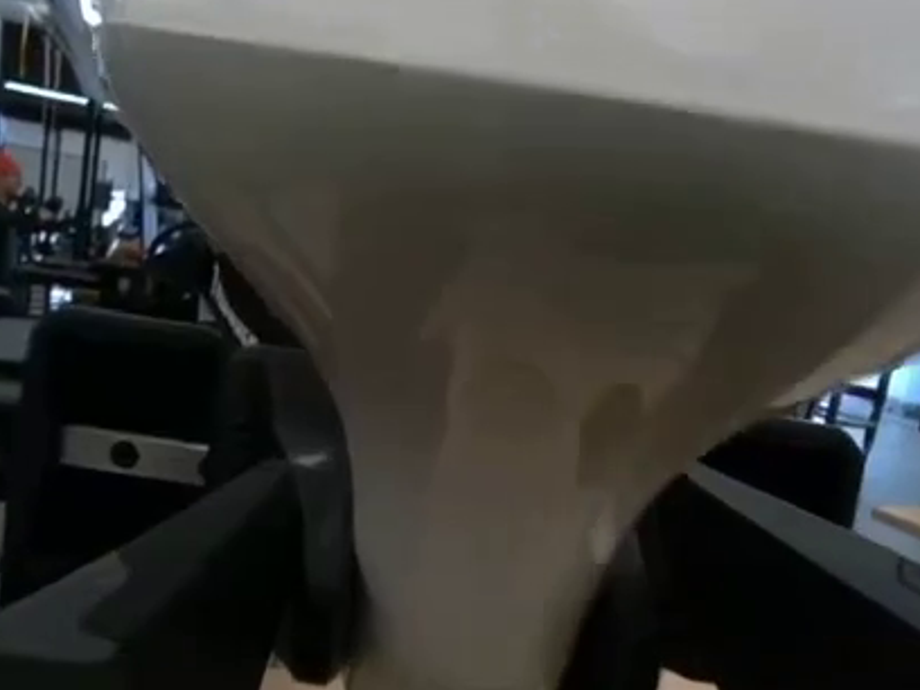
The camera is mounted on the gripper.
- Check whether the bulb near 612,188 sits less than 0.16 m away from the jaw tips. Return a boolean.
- True
